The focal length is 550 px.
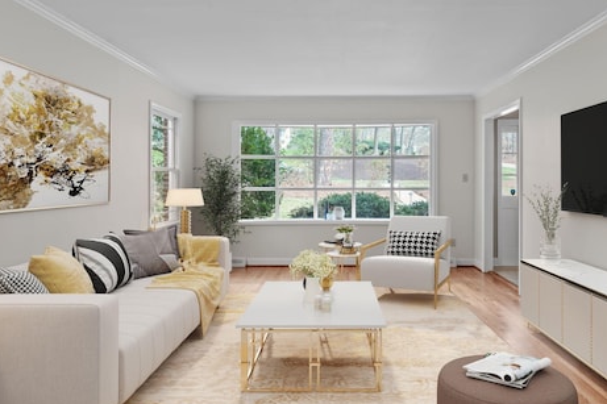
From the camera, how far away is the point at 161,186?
7.00 meters

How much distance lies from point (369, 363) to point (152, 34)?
10.5 feet

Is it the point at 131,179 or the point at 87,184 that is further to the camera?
the point at 131,179

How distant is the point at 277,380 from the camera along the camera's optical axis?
3.54 meters

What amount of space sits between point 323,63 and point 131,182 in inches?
92.0

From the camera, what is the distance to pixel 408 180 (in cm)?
826

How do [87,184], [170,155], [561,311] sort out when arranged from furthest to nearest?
1. [170,155]
2. [87,184]
3. [561,311]

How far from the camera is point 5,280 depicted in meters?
2.92

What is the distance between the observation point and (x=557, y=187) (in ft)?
16.1

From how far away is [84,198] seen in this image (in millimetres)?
4689

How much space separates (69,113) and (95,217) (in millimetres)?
1002

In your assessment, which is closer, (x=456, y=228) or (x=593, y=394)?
(x=593, y=394)

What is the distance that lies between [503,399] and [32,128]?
3446mm

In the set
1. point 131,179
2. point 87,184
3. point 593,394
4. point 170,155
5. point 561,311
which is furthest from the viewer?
point 170,155

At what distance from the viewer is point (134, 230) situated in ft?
17.4

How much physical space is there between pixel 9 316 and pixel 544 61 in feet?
16.0

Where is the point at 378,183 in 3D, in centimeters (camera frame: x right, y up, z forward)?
(115, 28, 832)

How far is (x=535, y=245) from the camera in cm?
543

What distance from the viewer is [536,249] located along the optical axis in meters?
5.39

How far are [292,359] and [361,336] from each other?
82 cm

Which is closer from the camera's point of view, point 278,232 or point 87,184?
point 87,184

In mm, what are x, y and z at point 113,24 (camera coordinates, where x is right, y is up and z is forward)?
(-1499, 1410, 4360)

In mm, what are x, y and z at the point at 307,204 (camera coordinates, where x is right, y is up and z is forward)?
(66, -36, 8385)
